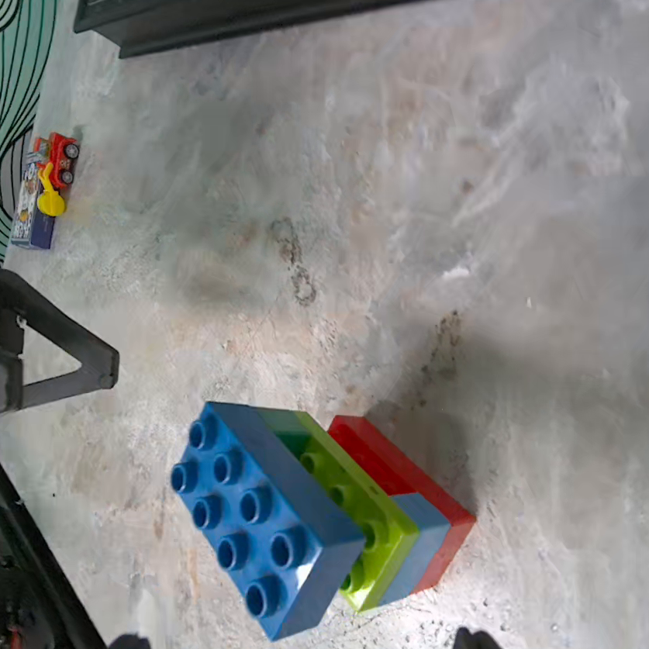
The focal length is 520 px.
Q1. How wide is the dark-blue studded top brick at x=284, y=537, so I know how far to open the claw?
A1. 3.4 centimeters, roughly.

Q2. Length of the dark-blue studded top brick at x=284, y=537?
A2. Estimated 6.1 centimeters.

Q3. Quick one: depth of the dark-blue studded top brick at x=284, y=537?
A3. Close to 13.4 centimeters.

